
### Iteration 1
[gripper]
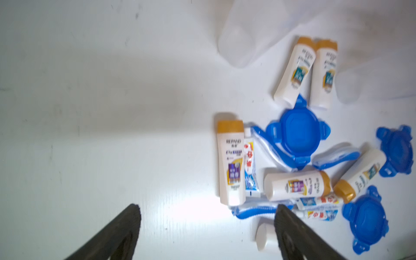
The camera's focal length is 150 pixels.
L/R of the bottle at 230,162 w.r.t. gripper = Right.

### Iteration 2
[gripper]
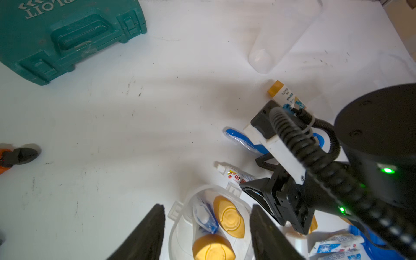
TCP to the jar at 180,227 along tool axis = 85 mm.

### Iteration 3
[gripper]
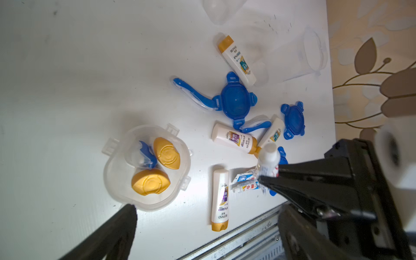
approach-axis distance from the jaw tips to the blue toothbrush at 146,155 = 79 mm.

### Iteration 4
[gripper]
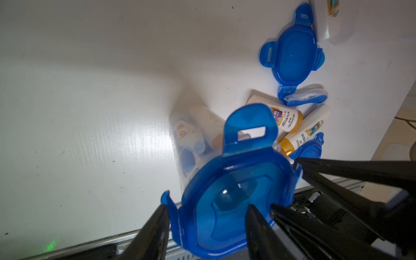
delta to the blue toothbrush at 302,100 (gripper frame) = Right 171 mm, up 15 mm and forward 191 mm.
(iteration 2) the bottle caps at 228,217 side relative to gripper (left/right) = Right.
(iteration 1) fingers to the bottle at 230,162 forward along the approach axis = 112 mm.
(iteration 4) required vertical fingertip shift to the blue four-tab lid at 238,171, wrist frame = Up 24 mm.
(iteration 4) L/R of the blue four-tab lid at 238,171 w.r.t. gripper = Right.
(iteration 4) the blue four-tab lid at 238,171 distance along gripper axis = 9 mm.
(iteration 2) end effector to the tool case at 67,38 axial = 247 mm.
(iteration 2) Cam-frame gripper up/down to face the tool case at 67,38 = Up.
